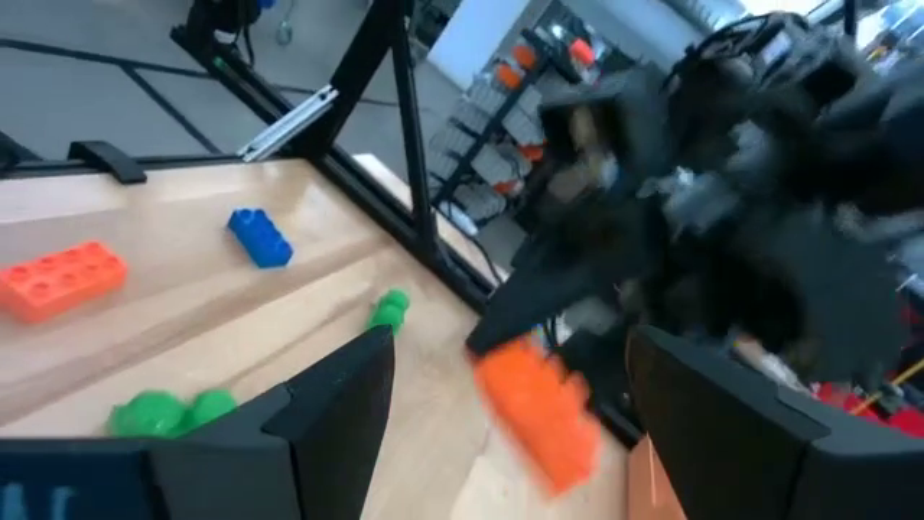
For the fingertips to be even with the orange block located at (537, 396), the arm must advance 3.5 centimeters.
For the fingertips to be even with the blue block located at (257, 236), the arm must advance 32.9 centimeters.
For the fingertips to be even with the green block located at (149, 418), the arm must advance 10.7 centimeters.
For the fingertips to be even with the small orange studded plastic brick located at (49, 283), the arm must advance 16.7 centimeters.
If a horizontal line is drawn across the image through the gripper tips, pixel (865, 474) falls below it.
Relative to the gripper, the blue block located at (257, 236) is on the left.
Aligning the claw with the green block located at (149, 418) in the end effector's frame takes 18.0 centimeters to the left and 10.9 centimeters down.
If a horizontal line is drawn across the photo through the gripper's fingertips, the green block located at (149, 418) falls below it.
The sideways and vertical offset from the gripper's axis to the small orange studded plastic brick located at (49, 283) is 26.8 centimeters to the left and 5.7 centimeters down.
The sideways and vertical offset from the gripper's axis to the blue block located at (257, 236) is 20.9 centimeters to the left and 7.6 centimeters down.
